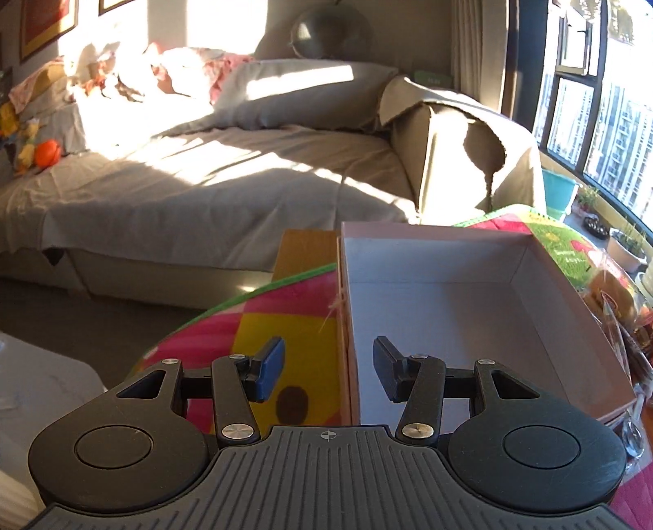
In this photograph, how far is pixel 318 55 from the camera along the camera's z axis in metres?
0.996

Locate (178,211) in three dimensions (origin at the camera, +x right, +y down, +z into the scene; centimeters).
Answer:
(-34.6, -13.6, 64.1)

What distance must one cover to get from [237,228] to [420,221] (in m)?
0.402

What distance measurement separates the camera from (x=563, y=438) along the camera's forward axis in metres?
0.046

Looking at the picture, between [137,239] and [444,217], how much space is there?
0.756m

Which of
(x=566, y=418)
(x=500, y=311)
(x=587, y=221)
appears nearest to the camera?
(x=566, y=418)

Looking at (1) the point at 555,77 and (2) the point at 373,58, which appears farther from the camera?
(1) the point at 555,77

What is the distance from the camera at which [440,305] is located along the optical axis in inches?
10.44

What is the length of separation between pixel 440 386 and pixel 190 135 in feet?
3.930

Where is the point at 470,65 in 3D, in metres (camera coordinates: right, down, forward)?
(0.471, -0.678, 0.765)

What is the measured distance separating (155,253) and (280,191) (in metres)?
0.375

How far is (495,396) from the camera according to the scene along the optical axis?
0.069 m

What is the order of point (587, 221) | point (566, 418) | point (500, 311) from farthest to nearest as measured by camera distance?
point (587, 221) → point (500, 311) → point (566, 418)

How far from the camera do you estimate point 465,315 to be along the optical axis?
10.13 inches

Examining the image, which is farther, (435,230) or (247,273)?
(247,273)

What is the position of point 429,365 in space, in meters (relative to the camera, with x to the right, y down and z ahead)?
(0.033, 0.031, 0.092)

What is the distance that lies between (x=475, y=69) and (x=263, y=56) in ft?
2.849

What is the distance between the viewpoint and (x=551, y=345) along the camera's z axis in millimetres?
214

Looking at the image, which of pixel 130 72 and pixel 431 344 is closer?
pixel 431 344

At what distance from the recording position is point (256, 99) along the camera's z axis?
3.322 ft

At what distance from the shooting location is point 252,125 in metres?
1.063

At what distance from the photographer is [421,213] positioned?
2.077 ft

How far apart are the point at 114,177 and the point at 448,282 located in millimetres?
927
